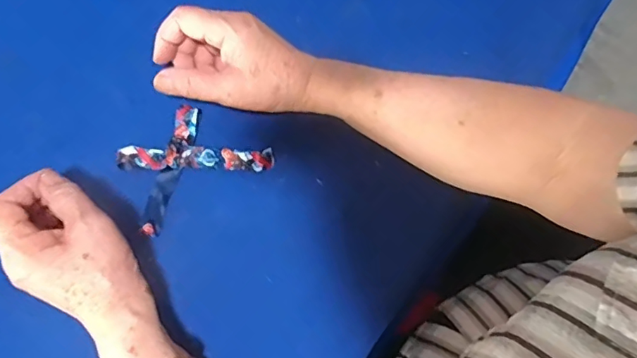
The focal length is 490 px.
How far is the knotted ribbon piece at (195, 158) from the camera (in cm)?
44.4
